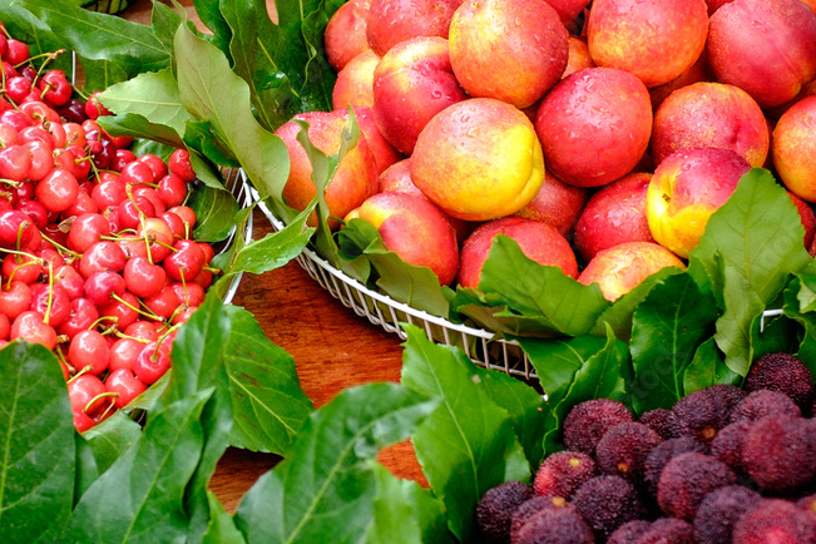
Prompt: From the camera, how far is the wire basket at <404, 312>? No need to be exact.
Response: 0.63 meters

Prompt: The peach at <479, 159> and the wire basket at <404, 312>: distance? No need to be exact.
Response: 0.08 meters

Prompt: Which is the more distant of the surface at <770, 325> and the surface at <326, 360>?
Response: the surface at <326, 360>

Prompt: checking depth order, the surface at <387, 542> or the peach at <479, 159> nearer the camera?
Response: the surface at <387, 542>

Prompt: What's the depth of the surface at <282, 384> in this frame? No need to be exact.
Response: 0.60 meters

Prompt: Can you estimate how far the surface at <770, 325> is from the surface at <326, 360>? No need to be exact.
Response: 0.22 meters

